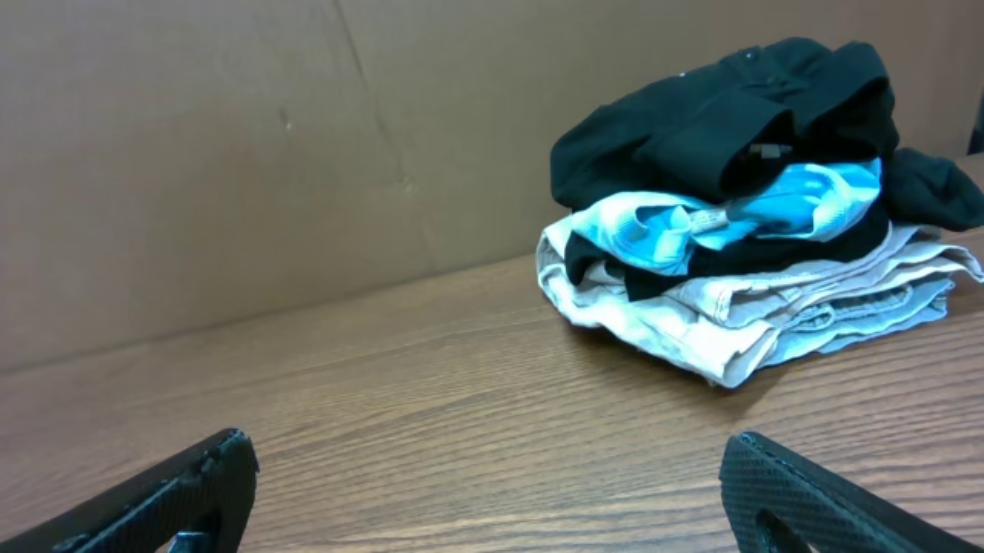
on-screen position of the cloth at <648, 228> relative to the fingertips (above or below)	above
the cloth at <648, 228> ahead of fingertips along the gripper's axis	240 mm
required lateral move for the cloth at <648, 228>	right
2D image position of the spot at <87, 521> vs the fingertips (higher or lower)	lower
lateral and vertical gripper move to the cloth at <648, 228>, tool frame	104 mm to the right; 37 mm down
